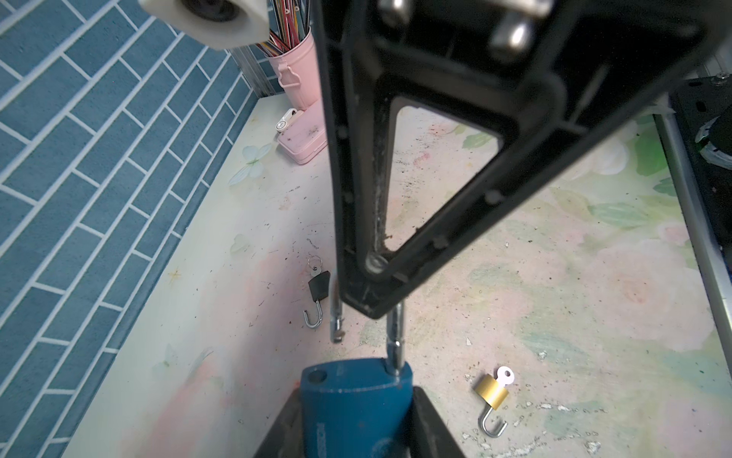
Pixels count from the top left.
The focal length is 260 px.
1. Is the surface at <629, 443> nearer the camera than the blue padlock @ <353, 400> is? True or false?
false
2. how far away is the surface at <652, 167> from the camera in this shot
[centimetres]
28.0 centimetres
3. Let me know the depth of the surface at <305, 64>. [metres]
0.462 metres
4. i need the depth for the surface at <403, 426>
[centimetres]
8.4 centimetres
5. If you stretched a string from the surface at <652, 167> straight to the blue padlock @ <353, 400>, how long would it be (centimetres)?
40.2 centimetres
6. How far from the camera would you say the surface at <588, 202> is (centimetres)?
28.5 centimetres
